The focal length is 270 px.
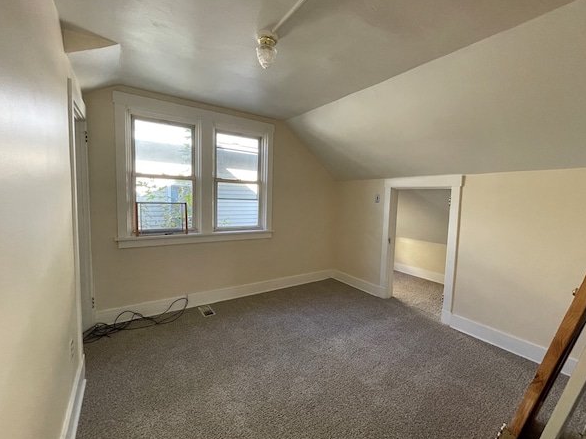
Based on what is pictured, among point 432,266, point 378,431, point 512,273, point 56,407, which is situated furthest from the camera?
point 432,266

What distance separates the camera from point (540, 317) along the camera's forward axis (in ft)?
7.63

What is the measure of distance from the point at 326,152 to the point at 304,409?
3053 millimetres

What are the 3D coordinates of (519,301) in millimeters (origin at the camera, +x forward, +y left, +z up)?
(2455, -2110, -762)

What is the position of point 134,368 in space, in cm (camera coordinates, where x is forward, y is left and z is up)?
(214, 123, -116)

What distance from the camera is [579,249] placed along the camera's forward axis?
2.11m

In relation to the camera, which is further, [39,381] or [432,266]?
[432,266]

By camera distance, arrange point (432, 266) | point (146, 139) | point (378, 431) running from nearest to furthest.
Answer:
point (378, 431)
point (146, 139)
point (432, 266)

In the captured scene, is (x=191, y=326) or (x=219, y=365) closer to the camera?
(x=219, y=365)

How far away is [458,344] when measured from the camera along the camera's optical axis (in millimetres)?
2562

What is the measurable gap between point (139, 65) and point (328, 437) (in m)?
2.99

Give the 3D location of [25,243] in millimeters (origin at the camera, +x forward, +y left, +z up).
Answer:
(989, 951, -85)

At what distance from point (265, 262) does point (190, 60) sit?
2.57 m

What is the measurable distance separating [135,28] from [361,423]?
280cm

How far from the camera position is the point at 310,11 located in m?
1.47

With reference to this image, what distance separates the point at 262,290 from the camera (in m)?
3.83

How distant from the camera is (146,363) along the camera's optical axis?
7.25ft

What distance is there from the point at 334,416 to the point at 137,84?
3282 millimetres

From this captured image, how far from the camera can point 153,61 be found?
2142 mm

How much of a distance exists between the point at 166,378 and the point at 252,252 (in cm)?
187

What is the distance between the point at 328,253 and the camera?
4.53m

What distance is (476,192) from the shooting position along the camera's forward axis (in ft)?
8.90

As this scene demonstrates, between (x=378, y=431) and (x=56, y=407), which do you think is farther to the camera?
(x=378, y=431)
